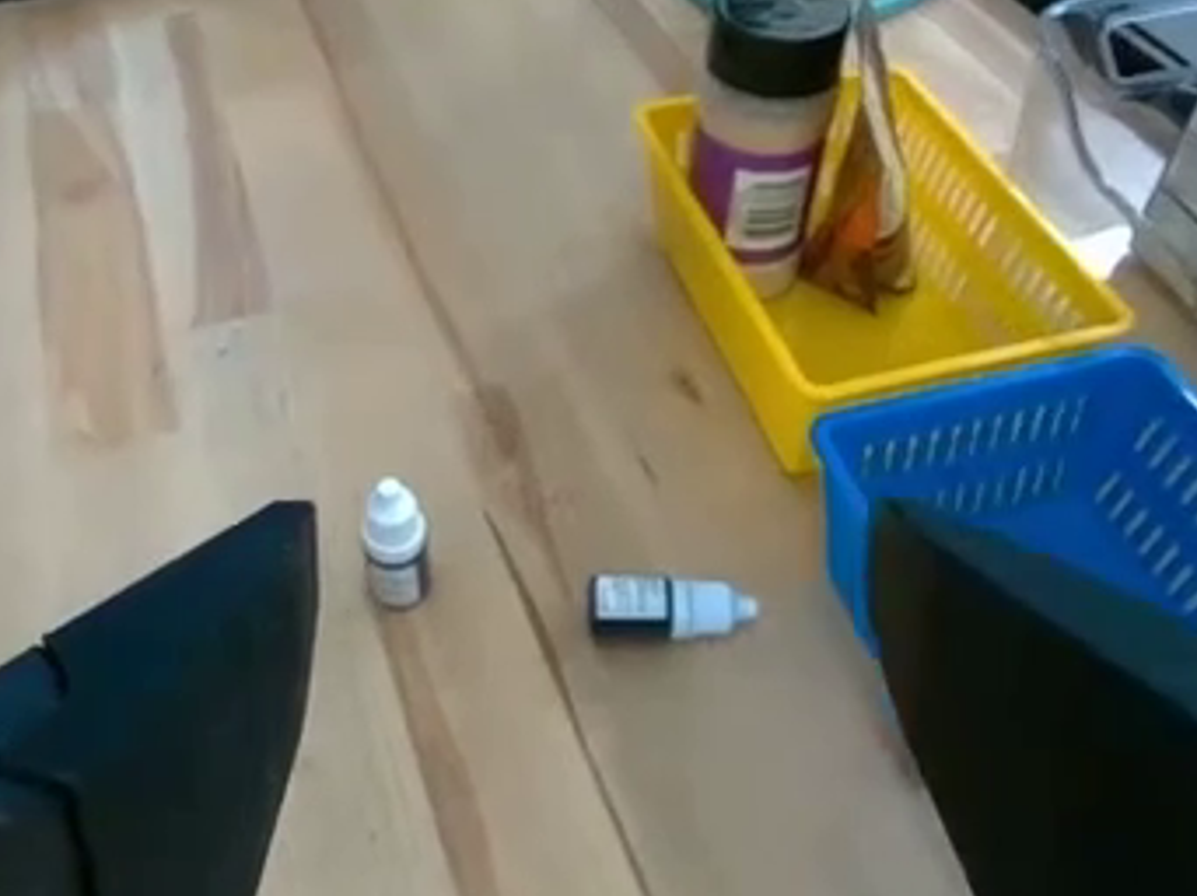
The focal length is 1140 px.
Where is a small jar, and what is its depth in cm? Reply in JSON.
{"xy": [778, 15], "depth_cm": 36.5}
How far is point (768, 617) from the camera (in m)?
0.338
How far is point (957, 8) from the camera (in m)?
0.581
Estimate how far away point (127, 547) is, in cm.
35.5
